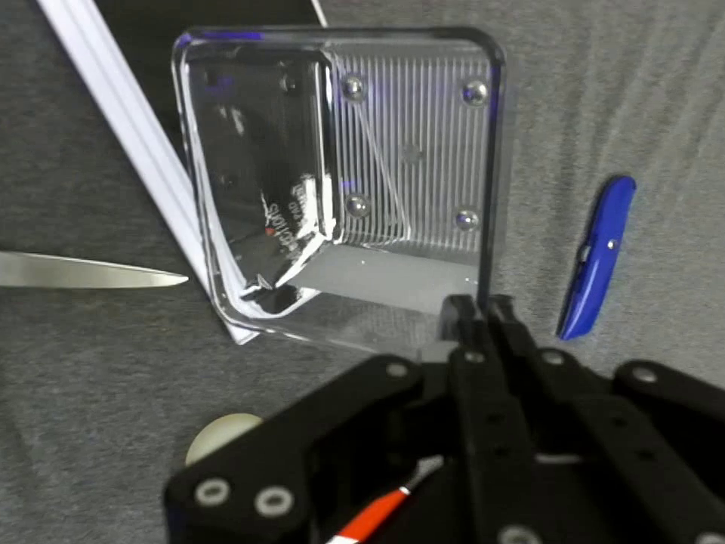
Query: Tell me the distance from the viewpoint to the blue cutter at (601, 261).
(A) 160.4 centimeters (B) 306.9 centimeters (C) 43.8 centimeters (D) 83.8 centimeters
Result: C
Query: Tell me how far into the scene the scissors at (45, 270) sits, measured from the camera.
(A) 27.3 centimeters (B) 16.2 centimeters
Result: A
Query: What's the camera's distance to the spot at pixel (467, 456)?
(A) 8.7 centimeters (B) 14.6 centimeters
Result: A
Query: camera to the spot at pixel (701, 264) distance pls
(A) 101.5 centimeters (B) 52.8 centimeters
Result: B
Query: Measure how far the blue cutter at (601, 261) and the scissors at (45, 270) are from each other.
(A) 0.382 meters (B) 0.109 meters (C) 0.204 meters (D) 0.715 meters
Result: A
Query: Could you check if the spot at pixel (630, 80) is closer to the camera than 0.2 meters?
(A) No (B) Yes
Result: A
